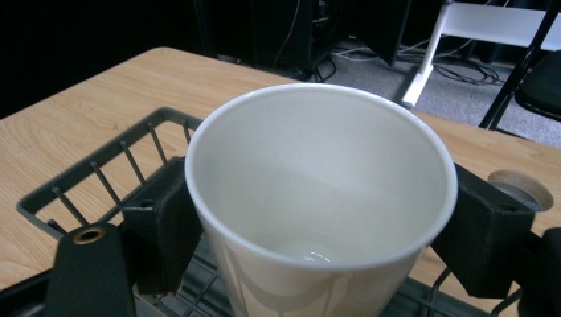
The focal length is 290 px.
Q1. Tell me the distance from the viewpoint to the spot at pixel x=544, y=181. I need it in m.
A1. 0.264

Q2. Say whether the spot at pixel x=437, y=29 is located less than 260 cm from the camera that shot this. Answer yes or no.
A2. Yes.

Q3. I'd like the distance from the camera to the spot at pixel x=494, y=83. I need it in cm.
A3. 154.9

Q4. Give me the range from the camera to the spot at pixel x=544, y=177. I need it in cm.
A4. 26.7

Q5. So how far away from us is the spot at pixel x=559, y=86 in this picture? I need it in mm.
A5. 702

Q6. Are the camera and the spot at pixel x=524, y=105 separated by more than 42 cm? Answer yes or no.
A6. Yes.

